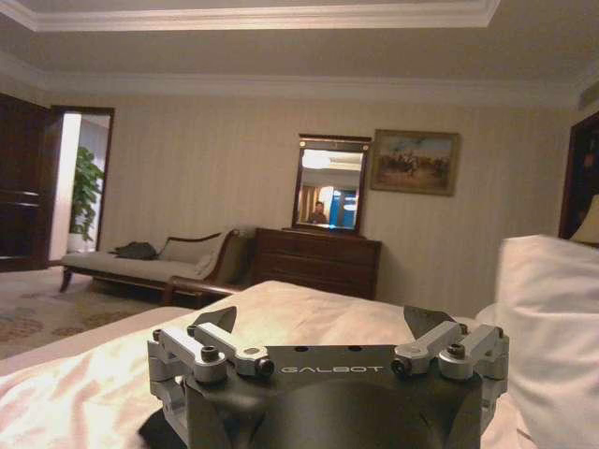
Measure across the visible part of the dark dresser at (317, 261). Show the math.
Real size ≈ 109.7 cm
Edges: (255, 253), (378, 270)
Apparent size = √((378 - 255)² + (270 - 253)²) = 124 px
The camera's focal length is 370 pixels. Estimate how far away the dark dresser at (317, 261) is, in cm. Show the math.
Depth = focal length × real size / apparent size = 370 × 109.7 / 124 = 327.3 cm
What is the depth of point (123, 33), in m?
3.19
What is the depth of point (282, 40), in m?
3.04
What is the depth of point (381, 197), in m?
3.58
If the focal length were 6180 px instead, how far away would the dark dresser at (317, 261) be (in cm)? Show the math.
Depth = focal length × real size / apparent size = 6180 × 109.7 / 124 = 5467.3 cm
